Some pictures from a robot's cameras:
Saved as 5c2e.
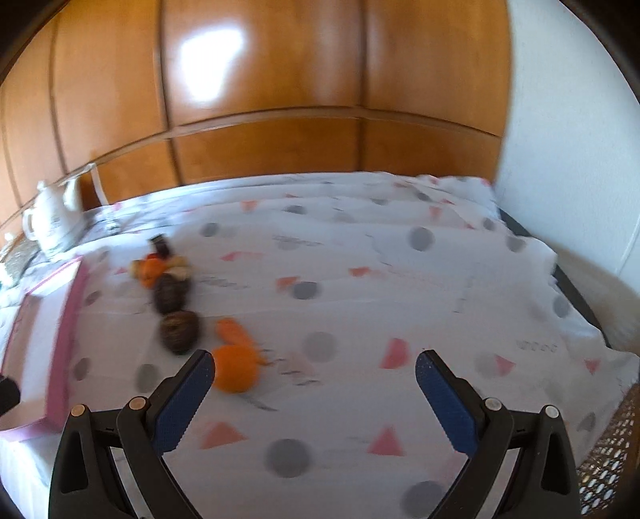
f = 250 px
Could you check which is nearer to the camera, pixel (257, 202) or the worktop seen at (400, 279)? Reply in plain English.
The worktop seen at (400, 279) is closer to the camera.
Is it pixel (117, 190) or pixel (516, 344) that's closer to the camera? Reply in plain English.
Pixel (516, 344) is closer to the camera.
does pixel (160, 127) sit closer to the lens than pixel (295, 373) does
no
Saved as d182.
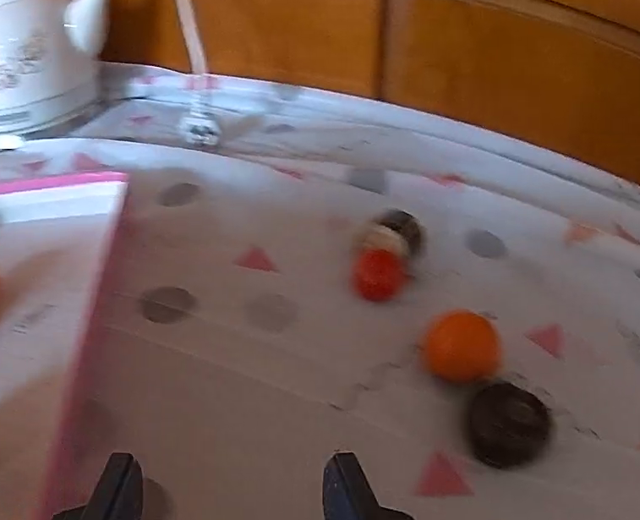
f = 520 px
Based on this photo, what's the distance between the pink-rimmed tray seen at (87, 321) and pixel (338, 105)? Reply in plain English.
~339 millimetres
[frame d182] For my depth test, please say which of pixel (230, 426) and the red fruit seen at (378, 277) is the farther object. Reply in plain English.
The red fruit seen at (378, 277), it's more distant.
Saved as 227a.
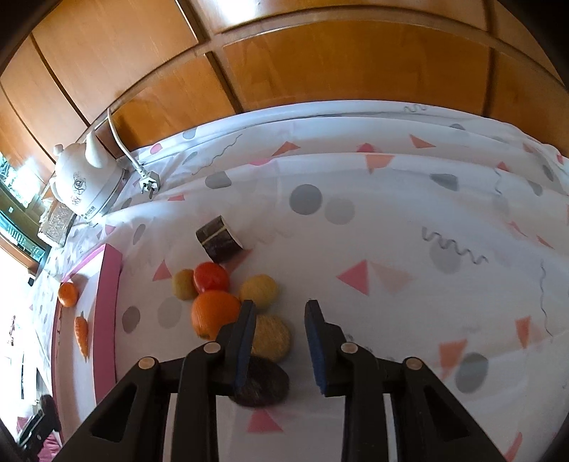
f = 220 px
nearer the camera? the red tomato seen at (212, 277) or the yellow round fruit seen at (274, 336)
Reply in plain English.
The yellow round fruit is the nearer one.
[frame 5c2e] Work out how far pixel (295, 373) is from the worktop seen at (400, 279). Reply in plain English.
Estimated: 156 millimetres.
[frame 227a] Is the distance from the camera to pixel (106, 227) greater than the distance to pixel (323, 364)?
yes
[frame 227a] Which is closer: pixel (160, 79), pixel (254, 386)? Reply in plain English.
Going with pixel (254, 386).
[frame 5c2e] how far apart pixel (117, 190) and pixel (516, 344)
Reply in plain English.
I get 790 millimetres.
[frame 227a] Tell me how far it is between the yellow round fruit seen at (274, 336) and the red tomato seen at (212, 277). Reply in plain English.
About 66 millimetres, straight-line.
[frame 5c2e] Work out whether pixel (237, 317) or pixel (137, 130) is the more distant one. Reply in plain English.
Probably pixel (137, 130).
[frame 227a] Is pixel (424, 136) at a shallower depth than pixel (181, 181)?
yes
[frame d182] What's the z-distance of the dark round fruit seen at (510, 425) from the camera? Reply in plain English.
About 212 millimetres.
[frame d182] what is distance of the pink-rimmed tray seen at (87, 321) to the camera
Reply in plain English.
It's roughly 213 millimetres from the lens.
